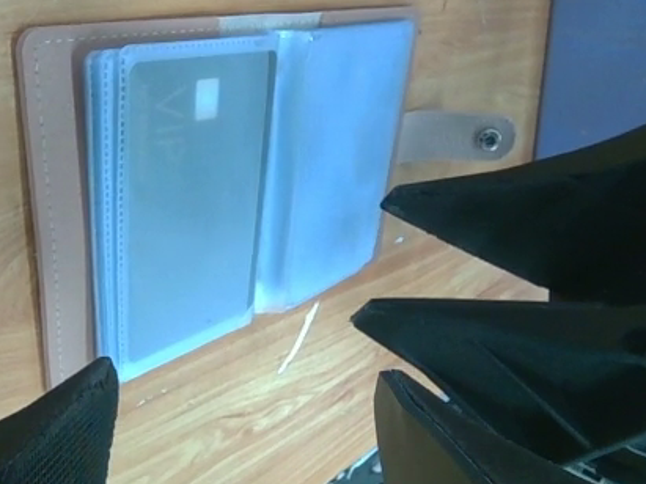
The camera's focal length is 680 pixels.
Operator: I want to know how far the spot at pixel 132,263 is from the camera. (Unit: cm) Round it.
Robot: Approximately 18 centimeters.
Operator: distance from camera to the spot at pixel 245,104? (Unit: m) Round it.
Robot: 0.20 meters.
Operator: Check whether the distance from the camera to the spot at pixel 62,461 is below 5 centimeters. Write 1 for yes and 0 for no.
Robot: 0
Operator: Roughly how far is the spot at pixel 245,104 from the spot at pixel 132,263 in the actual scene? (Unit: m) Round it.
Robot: Close to 0.06 meters.
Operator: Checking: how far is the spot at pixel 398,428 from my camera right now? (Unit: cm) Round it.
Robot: 12 centimeters or so.
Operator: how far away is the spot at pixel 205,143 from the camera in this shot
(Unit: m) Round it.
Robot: The depth is 0.19 meters.
